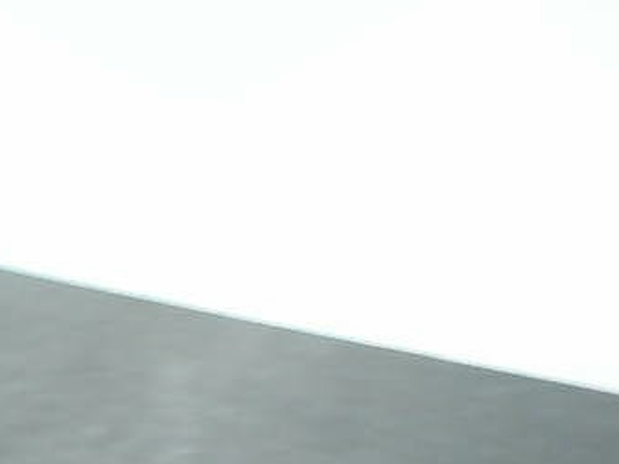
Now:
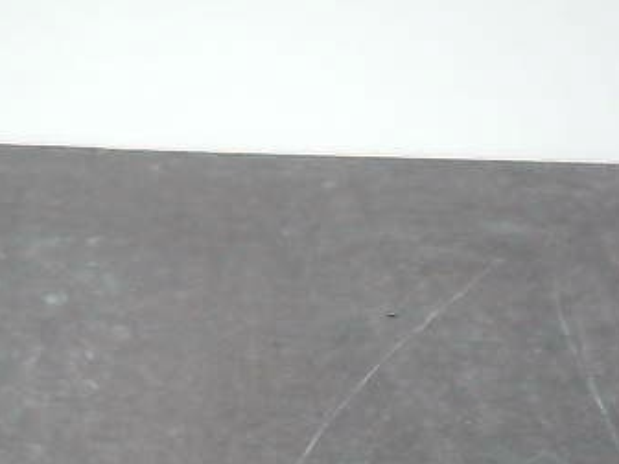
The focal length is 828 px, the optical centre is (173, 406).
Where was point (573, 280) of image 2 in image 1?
out of view
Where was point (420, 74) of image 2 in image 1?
out of view
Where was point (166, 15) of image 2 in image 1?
[534, 260]
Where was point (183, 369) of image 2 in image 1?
out of view
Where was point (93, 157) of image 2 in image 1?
[432, 370]
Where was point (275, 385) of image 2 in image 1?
out of view
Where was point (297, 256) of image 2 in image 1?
out of view
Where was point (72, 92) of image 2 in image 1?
[425, 310]
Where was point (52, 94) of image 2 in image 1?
[406, 308]
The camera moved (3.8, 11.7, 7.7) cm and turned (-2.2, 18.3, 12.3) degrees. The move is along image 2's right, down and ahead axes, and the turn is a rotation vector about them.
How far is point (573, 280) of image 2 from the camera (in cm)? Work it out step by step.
Same point in image 1: out of view, so can't triangulate
Estimated depth ≈ 50.5 cm
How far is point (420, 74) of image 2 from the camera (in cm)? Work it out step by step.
Same point in image 1: out of view, so can't triangulate
Estimated depth ≈ 64.9 cm
